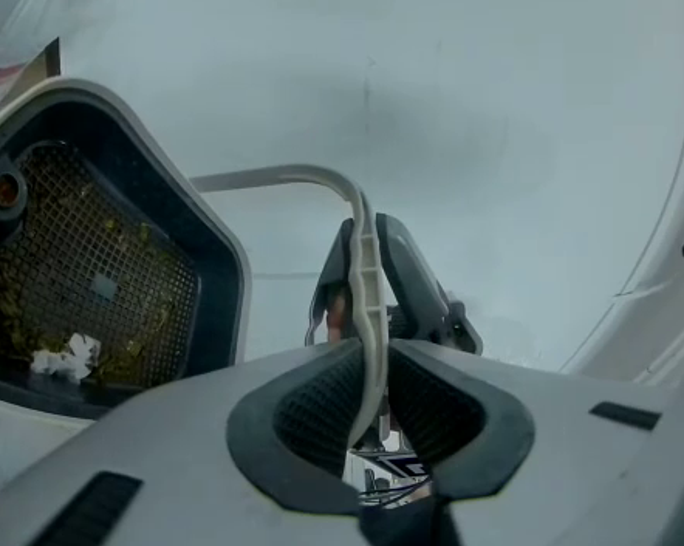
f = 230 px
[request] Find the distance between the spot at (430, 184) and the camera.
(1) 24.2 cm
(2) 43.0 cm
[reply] 2
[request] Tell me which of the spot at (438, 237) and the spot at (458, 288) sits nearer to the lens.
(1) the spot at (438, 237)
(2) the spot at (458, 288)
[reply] 1
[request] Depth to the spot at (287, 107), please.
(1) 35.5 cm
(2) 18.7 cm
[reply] 1
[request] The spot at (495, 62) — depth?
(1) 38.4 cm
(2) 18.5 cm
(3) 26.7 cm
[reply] 3
